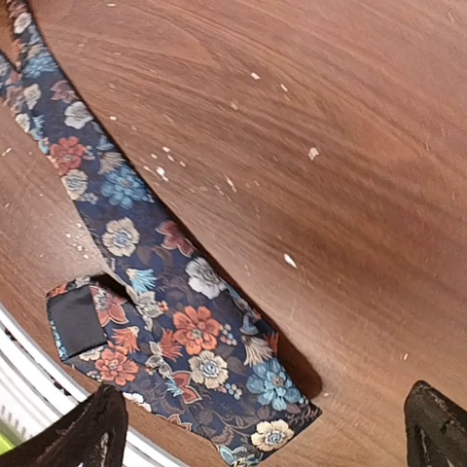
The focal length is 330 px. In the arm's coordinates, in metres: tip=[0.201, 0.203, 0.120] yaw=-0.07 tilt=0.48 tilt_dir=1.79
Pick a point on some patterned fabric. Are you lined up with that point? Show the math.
Patterned fabric: pixel (188, 349)
Going straight down, the gripper lands at: (289, 324)
Offset right in the picture ≈ -0.060 m
Offset up in the picture ≈ -0.012 m
Picture right, in the arm's axes = (cos(yaw), sin(yaw)) = (cos(-0.07), sin(-0.07)) = (0.998, -0.070)
Picture up, in the arm's axes = (-sin(yaw), cos(yaw)) = (0.070, 0.998)
Move = offset right * picture right + offset up * picture up = -0.060 * (0.998, -0.070) + (-0.012) * (0.070, 0.998) = (-0.061, -0.008) m
Goal = tip + move = (0.201, 0.203) + (-0.061, -0.008) = (0.140, 0.195) m
Length of the move = sqrt((-0.061)^2 + (-0.008)^2) = 0.062 m
Lined up (within 0.02 m)? 0.062 >= 0.02, so no
